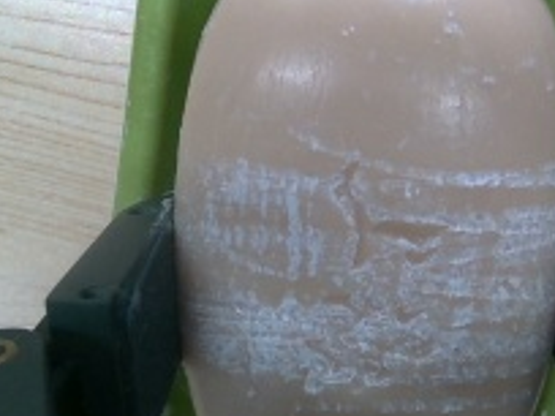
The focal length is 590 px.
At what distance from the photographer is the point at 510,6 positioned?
70 millimetres

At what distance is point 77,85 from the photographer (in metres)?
0.138

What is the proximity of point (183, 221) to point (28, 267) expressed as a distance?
82 mm

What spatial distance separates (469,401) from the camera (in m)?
0.075

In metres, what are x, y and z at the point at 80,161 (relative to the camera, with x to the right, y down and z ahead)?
(-0.045, -0.011, 0.141)

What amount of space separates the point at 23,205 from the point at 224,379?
85mm

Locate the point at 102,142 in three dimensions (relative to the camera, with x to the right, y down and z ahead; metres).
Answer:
(-0.040, -0.015, 0.139)

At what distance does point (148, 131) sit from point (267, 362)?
0.049m

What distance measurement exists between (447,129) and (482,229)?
13 millimetres

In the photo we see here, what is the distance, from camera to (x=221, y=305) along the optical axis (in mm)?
79

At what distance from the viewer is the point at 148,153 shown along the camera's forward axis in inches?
4.20

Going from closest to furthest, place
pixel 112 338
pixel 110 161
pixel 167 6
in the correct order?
1. pixel 112 338
2. pixel 167 6
3. pixel 110 161

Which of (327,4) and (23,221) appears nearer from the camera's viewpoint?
(327,4)

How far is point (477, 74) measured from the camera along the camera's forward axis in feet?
0.222

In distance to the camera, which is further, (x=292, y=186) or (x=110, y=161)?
(x=110, y=161)

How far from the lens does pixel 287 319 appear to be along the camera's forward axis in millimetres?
75

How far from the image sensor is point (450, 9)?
0.221ft

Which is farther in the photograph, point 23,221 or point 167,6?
point 23,221

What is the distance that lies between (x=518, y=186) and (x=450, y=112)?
0.043ft

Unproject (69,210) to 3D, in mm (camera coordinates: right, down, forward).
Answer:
(-48, 1, 143)

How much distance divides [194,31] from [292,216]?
0.052 meters

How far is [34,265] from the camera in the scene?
0.482 feet

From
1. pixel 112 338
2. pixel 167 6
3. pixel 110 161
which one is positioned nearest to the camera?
pixel 112 338
